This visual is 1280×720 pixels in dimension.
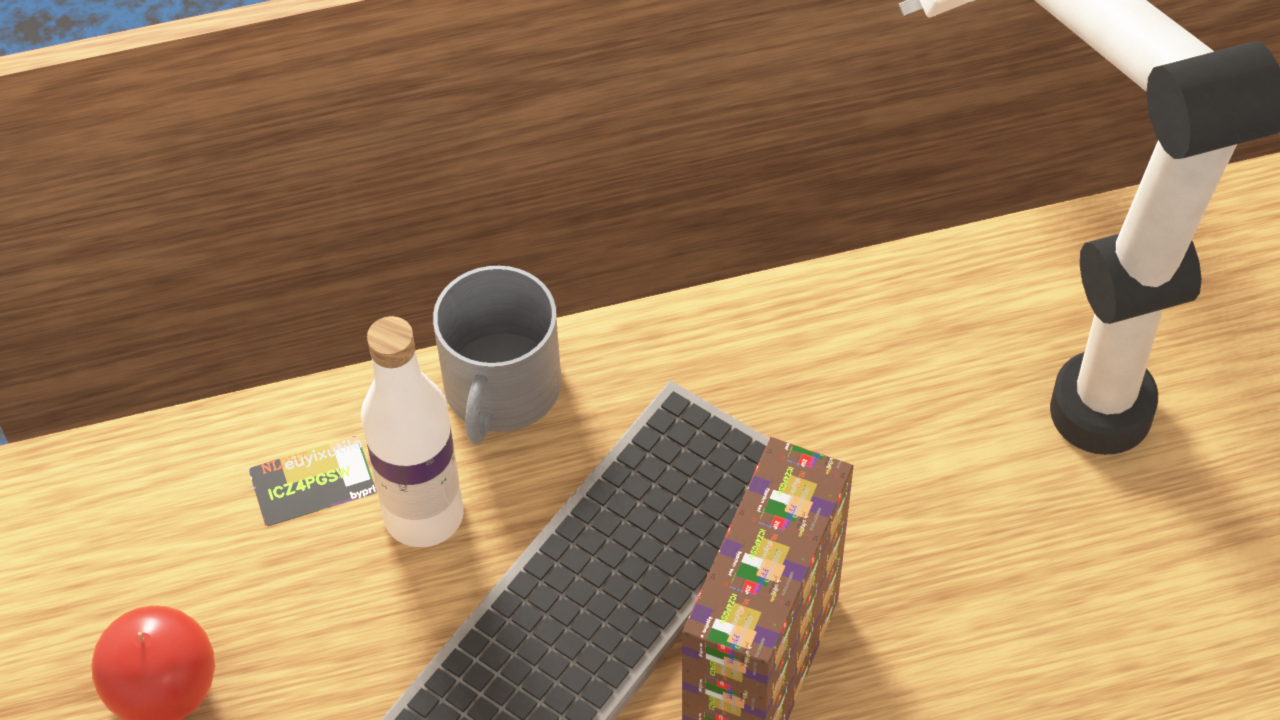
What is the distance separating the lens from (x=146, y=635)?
1.565 meters

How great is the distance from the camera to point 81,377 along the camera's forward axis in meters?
2.113

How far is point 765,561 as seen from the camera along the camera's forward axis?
146.3 centimetres

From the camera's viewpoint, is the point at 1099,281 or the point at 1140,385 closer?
the point at 1099,281

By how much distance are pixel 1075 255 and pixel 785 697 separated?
19.07 inches

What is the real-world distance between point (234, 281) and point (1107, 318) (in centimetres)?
83.4

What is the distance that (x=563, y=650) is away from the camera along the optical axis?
5.317ft

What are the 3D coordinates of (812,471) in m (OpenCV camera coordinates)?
(0.113, 0.073, 1.500)

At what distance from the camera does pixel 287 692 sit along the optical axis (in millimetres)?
1625

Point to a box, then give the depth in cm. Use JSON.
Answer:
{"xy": [768, 590], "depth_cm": 145.2}

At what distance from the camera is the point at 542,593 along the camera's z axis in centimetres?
164.6

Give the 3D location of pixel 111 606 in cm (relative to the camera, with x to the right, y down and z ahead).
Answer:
(-38.3, 17.9, 166.5)

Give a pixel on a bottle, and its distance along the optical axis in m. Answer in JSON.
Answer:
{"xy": [409, 441], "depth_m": 1.572}

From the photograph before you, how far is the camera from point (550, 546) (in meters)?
1.668

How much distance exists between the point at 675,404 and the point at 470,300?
17.4 centimetres

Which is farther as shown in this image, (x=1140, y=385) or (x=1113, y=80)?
(x=1113, y=80)

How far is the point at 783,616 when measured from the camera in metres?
1.441

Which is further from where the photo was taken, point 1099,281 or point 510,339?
point 510,339

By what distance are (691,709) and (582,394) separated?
32.4 cm
